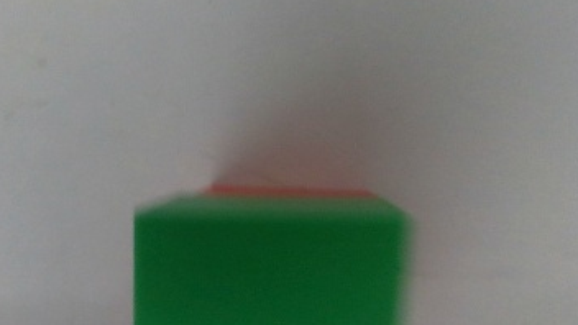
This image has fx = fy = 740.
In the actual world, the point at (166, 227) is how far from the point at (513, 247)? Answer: 13.0 cm
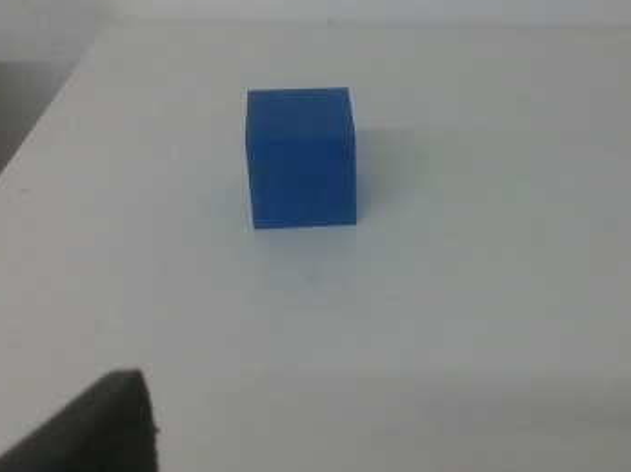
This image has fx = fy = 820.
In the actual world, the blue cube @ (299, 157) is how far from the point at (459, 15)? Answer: 29.1 cm
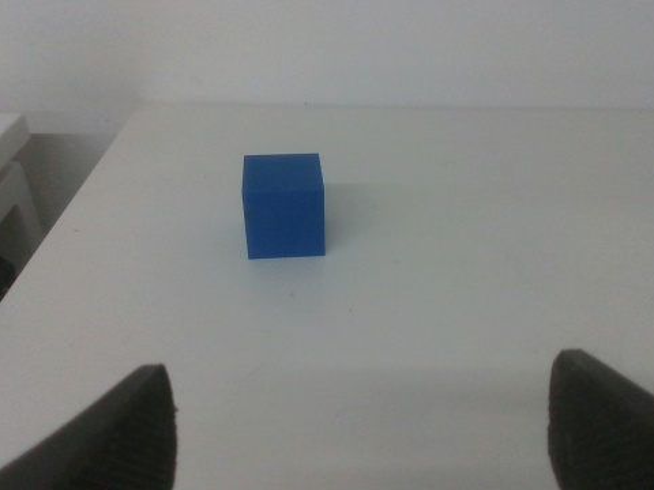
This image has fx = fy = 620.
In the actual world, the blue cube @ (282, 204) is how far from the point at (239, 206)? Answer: 9.3 cm
